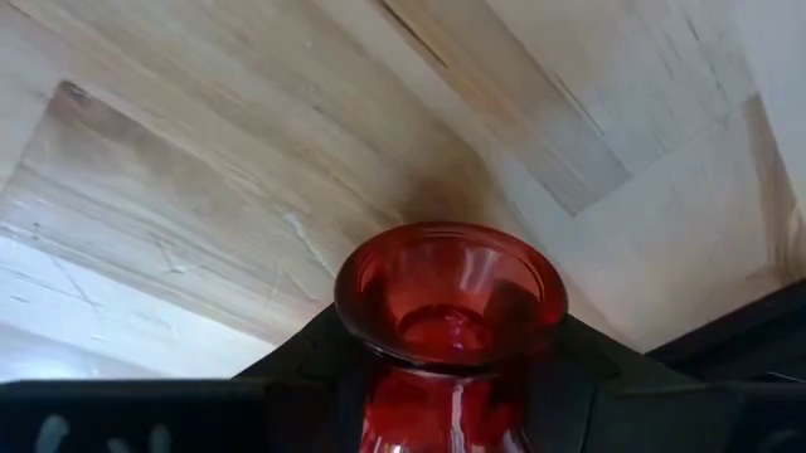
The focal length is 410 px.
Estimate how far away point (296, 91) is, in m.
0.077
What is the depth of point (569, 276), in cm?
12.0
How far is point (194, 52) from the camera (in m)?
0.071
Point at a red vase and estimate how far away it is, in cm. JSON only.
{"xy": [451, 303], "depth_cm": 9.9}
